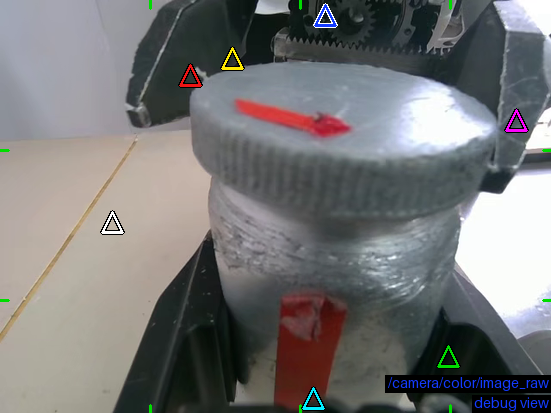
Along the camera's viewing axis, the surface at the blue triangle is 10.1 cm out.
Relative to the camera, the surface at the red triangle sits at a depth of 7.1 cm.
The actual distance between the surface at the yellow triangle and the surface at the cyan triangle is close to 8.5 cm.
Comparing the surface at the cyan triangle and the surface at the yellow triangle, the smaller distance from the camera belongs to the surface at the cyan triangle.
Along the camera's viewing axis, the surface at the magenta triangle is 5.5 cm out.
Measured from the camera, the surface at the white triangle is 38.2 cm away.
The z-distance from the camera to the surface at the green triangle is 6.2 cm.
